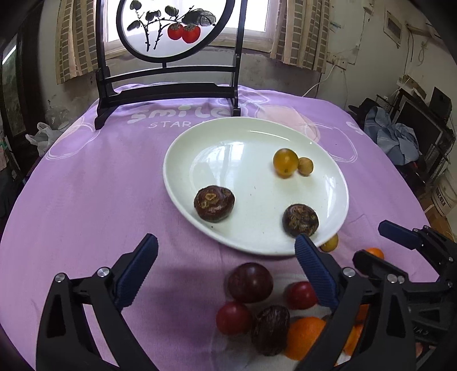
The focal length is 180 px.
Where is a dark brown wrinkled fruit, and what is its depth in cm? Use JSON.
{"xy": [214, 201], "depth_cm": 17.6}
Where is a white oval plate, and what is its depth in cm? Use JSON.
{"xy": [229, 152], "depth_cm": 27.3}
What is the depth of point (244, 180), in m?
0.24
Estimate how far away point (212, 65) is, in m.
0.33
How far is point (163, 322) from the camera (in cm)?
11.8
